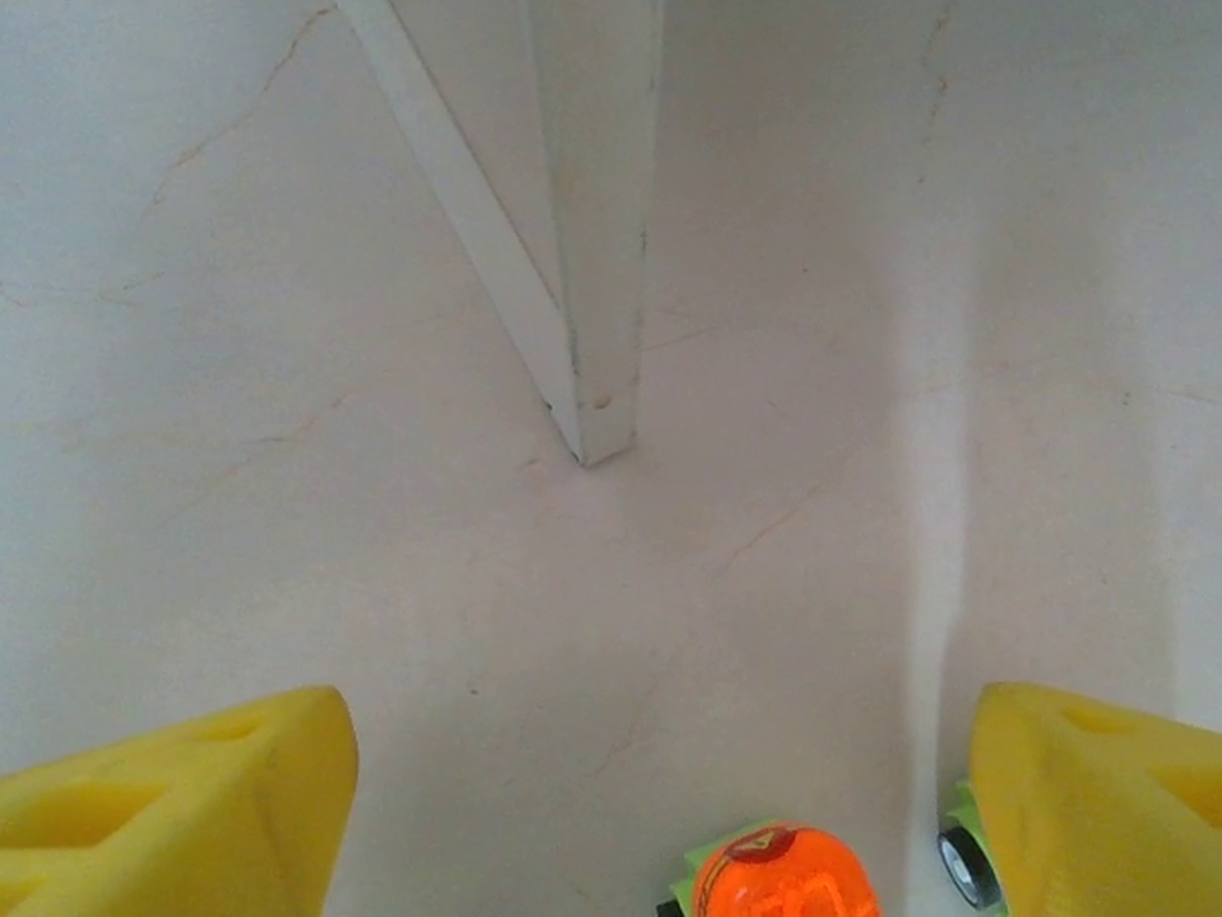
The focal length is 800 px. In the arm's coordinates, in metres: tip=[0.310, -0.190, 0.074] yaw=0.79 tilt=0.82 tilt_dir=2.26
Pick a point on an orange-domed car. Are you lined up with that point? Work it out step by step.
Orange-domed car: pixel (777, 881)
Going straight down, the gripper lands at: (629, 730)
Error right in the picture ≈ 0.018 m
Error up in the picture ≈ -0.020 m
Picture right, in the arm's axes = (cos(yaw), sin(yaw)) = (cos(0.79), sin(0.79)) = (0.704, 0.710)
Picture up, in the arm's axes = (-sin(yaw), cos(yaw)) = (-0.710, 0.704)
Move = error right × picture right + error up × picture up = 0.018 × (0.704, 0.710) + (-0.020) × (-0.710, 0.704) = (0.027, -0.001) m
New position = tip + move = (0.310, -0.190) + (0.027, -0.001) = (0.337, -0.191) m
Distance to move = √(0.027² + (-0.001)²) = 0.027 m
Lined up (within 0.02 m)? 0.027 ≥ 0.02, so no
